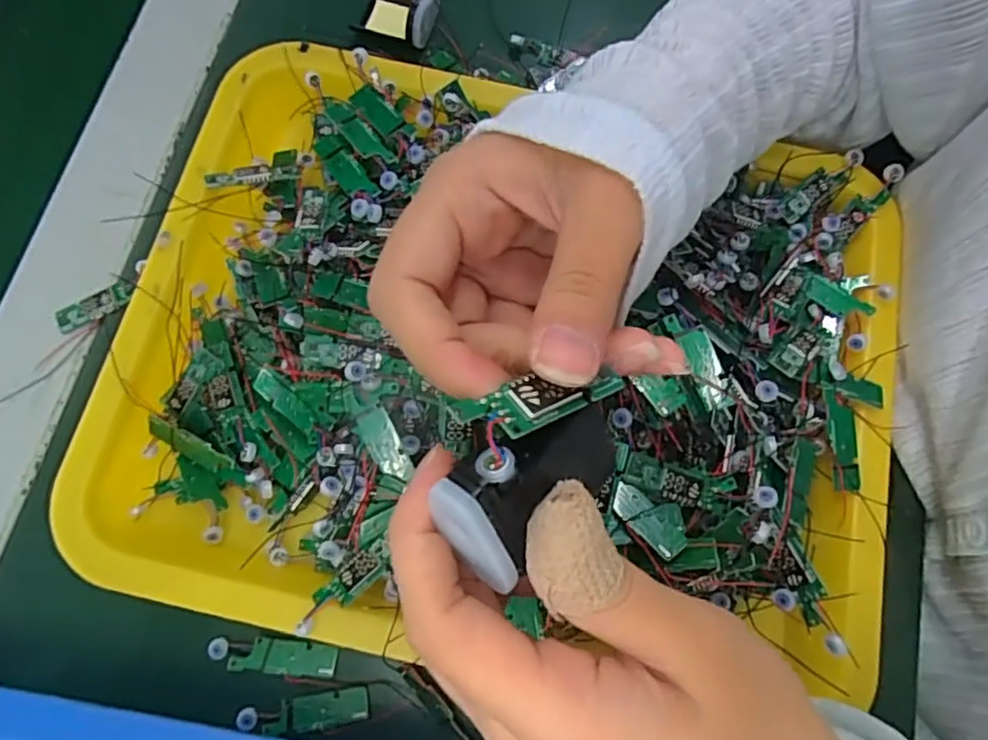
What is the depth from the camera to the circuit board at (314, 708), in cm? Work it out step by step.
Edge pixels: (259, 730), (370, 708)
Real span across the line of sight ≈ 4.7 cm
Span in pixels = √((370 − 259)² + (730 − 708)²) = 113 px
Focal length ≈ 620 px
Depth = focal length × real span / span in pixels = 620 × 4.7 / 113 = 25.8 cm
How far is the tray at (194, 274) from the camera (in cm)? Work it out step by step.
Edge pixels: (122, 316), (889, 493)
Real span across the line of sight ≈ 34.6 cm
Span in pixels = √((889 − 122)² + (493 − 316)²) = 787 px
Depth = focal length × real span / span in pixels = 620 × 34.6 / 787 = 27.3 cm
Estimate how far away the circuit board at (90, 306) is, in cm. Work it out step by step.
Edge pixels: (57, 327), (134, 286)
Real span across the line of sight ≈ 4.1 cm
Span in pixels = √((134 − 57)² + (327 − 286)²) = 87 px
Depth = focal length × real span / span in pixels = 620 × 4.1 / 87 = 29.2 cm
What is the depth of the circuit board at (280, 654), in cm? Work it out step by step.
Edge pixels: (207, 649), (337, 662)
Real span across the line of sight ≈ 5.5 cm
Span in pixels = √((337 − 207)² + (662 − 649)²) = 131 px
Depth = focal length × real span / span in pixels = 620 × 5.5 / 131 = 26.0 cm
